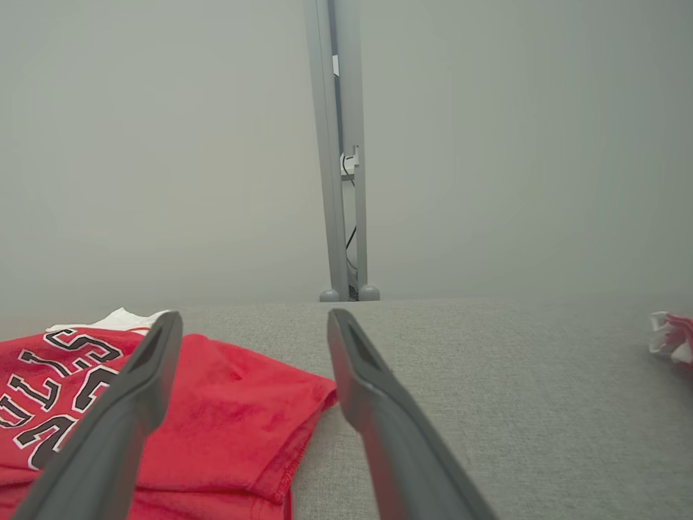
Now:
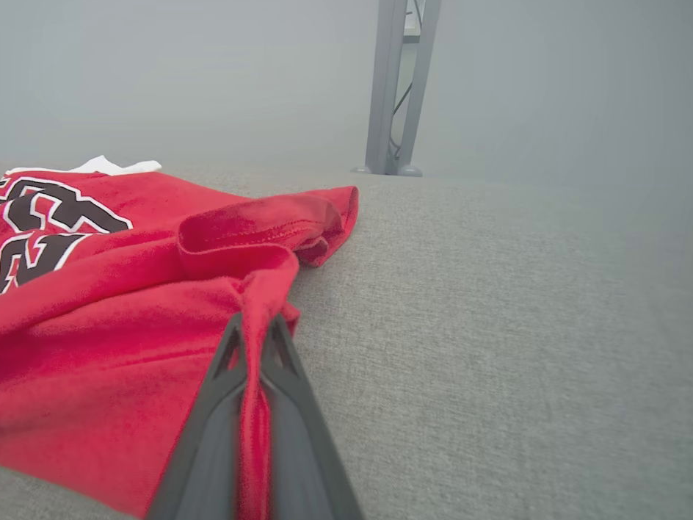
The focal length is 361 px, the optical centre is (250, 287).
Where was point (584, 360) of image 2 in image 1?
[493, 420]
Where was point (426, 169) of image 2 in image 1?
[381, 286]
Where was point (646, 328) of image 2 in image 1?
[534, 393]
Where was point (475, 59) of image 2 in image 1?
[398, 204]
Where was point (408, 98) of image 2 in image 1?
[354, 234]
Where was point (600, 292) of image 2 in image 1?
[501, 371]
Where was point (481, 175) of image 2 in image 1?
[425, 284]
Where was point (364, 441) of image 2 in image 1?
[352, 497]
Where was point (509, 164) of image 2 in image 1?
[445, 273]
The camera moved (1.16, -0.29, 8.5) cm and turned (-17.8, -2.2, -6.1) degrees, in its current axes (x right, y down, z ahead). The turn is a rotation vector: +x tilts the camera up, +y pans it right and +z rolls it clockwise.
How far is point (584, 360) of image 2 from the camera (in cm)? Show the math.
Same point in image 1: (493, 420)
Lens distortion: too large to triangulate
Depth ~ 15.4 cm
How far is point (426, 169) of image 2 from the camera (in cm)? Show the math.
Same point in image 1: (381, 286)
Lens distortion: small
Corrected for the turn = (381, 286) rotated by (17.8, 2.2, 6.1) degrees = (409, 185)
Disparity in x = 409 - 426 = -17 px
Pixels from centre = 409 - 250 = 159 px
Depth = (focal length * move right - pixels from centre * move ahead) / disparity = (361 * 1.16 - 159 * 8.5) / (-17) = (418.76 - 1351.5) / (-17) = -932.74 / (-17) = 54.9 cm
